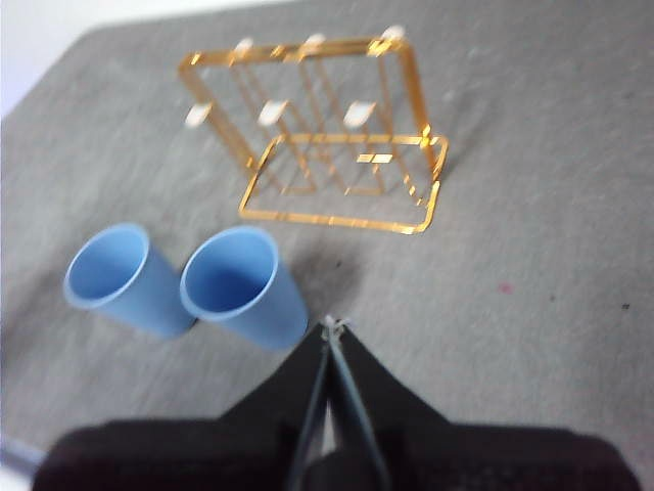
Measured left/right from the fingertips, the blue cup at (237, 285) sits 9.0 cm to the left.
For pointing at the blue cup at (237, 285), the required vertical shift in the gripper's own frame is down.
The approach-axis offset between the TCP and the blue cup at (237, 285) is 27.1 cm.
